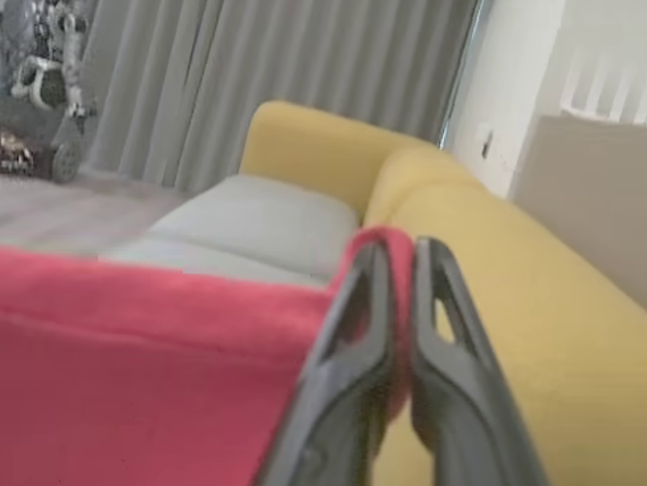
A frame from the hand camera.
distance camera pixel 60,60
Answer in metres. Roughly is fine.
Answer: 3.3
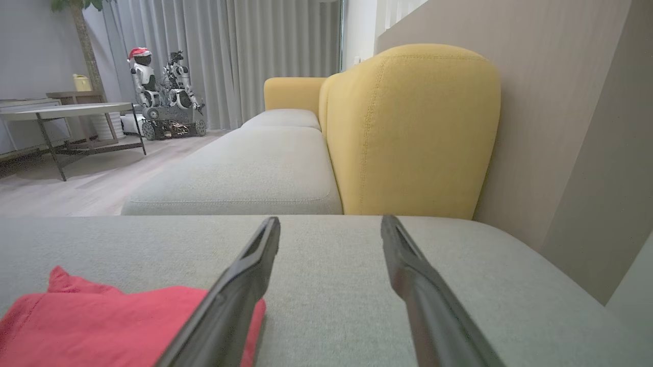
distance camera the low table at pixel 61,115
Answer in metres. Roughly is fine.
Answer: 1.5
